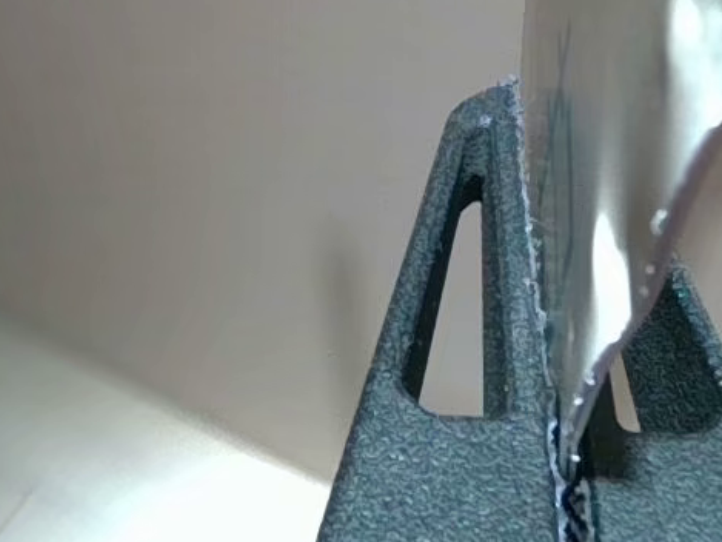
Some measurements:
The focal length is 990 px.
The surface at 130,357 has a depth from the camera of 100cm.
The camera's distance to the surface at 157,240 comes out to 69cm.
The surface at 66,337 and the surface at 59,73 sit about 55cm from each other.
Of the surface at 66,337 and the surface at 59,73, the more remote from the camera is the surface at 66,337.
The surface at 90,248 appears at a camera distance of 78cm.
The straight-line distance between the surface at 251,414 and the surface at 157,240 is 29cm.
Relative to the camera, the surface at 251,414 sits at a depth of 93cm.
